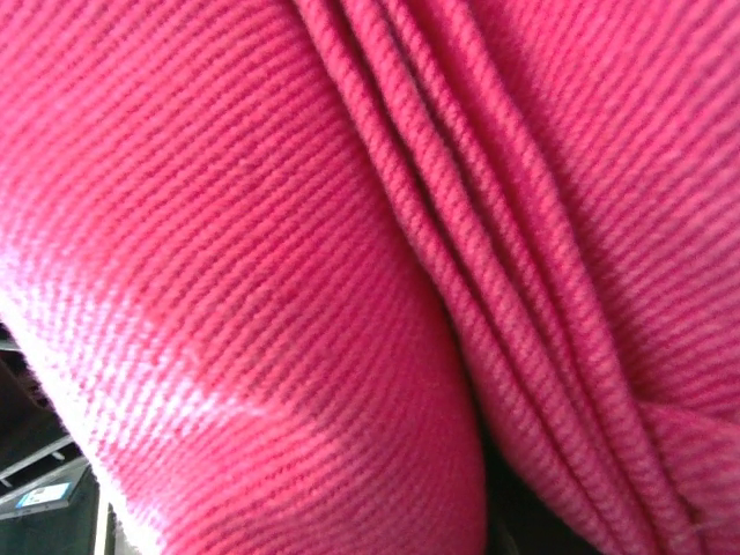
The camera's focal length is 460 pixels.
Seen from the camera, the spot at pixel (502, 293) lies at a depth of 5.9 cm.
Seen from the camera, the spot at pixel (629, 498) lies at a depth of 6.2 cm.
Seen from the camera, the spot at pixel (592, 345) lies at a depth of 6.0 cm.
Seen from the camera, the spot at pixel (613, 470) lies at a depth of 6.2 cm.
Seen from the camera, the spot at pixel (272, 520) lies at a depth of 5.1 cm.
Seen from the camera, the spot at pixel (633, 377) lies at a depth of 6.4 cm.
